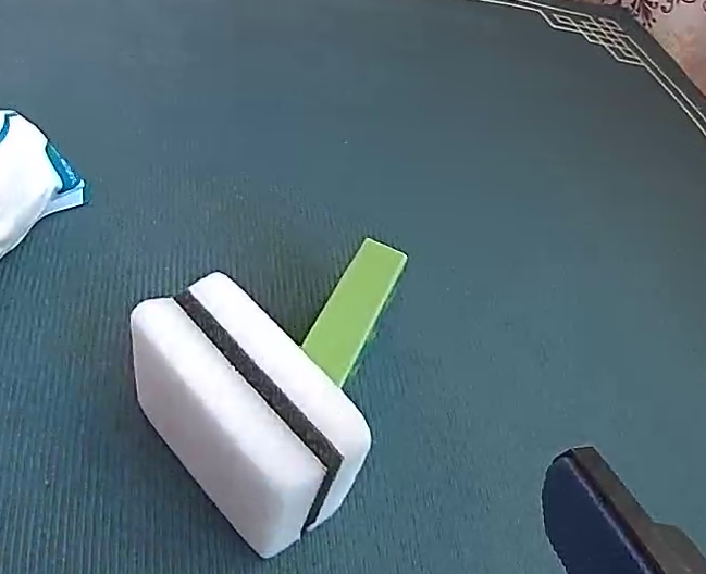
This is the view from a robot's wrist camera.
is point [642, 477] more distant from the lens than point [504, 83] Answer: No
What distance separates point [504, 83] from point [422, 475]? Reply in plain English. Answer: The direct distance between point [504, 83] and point [422, 475] works out to 25.2 cm.
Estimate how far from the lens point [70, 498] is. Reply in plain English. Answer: Point [70, 498] appears at a camera distance of 15.6 cm.
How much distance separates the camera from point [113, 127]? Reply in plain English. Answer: Measured from the camera, point [113, 127] is 25.8 cm away.
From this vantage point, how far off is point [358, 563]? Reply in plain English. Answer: The camera is separated from point [358, 563] by 16.5 cm.
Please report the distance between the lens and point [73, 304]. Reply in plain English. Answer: The camera is separated from point [73, 304] by 19.7 cm.
